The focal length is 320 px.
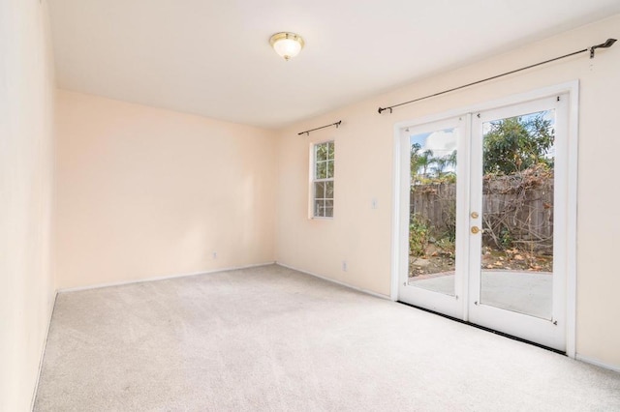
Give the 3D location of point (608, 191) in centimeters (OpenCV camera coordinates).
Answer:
(212, -10, 225)

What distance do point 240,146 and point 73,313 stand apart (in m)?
3.29

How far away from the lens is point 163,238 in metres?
4.64

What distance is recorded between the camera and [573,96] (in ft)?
7.96

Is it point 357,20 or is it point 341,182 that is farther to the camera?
point 341,182

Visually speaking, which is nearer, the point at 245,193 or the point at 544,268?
the point at 544,268

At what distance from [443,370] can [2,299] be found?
2.39m

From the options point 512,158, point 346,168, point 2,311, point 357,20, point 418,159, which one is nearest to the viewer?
point 2,311

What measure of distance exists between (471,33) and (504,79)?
1.96 feet

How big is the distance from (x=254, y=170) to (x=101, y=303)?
3.00 meters

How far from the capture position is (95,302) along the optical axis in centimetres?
353

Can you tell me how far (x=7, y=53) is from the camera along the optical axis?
1062 millimetres

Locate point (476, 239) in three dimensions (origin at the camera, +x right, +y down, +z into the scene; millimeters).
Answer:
(1589, 320, 3039)

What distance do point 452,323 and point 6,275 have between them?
3232 mm

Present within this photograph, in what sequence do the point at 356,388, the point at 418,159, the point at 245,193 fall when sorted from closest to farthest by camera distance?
the point at 356,388 < the point at 418,159 < the point at 245,193

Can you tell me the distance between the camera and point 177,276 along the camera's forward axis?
4.75m

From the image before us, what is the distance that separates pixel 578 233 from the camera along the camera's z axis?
239 centimetres

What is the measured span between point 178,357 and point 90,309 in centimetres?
164

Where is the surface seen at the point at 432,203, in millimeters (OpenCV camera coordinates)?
(1333, -26, 3455)

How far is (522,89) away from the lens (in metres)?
2.71

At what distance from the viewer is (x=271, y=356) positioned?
235 centimetres

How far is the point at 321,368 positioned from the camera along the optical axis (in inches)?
85.9

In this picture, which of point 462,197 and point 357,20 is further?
point 462,197
